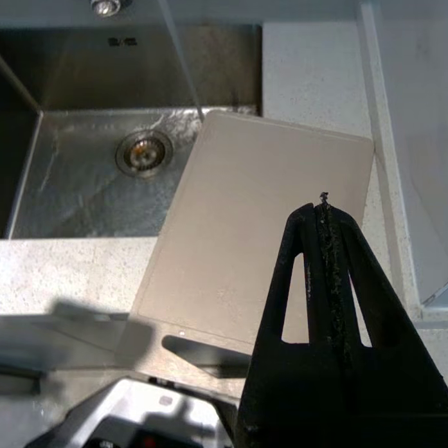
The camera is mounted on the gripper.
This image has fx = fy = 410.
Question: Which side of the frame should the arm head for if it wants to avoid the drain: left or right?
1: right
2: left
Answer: 1: right

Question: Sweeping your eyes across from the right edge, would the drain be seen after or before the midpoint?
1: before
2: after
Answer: 2: after

